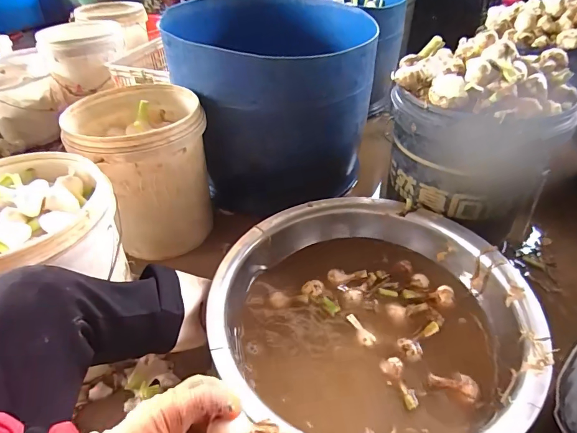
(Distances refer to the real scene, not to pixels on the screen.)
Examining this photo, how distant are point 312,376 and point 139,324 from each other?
31.0 centimetres

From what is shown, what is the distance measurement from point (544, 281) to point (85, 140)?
3.673 feet

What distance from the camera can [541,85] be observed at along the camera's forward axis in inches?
29.52

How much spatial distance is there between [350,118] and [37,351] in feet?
2.96

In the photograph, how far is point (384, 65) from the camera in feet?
5.33

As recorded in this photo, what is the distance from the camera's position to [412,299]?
807 millimetres

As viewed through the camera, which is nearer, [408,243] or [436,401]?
[436,401]

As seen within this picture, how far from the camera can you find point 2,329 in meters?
0.45

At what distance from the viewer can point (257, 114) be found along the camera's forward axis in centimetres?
100.2

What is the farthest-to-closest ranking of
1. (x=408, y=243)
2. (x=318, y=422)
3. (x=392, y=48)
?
(x=392, y=48), (x=408, y=243), (x=318, y=422)

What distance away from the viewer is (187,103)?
101.6cm

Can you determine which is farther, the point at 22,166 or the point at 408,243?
the point at 408,243

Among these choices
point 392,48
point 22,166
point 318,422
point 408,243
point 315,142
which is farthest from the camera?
point 392,48

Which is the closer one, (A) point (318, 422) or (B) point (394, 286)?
(A) point (318, 422)

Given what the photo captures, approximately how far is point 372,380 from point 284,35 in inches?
45.94

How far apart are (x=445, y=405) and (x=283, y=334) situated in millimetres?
298

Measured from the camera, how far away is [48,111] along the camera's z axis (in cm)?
146.8

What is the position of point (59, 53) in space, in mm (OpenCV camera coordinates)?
(-890, -631, 1466)

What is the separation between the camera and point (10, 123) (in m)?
1.47

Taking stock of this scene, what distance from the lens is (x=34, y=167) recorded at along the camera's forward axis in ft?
2.48

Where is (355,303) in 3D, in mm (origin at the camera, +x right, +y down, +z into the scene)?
(139, 180, 803)

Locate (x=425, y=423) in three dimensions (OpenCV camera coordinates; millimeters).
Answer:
(215, 326, 619)

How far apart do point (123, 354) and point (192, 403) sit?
29.8 cm
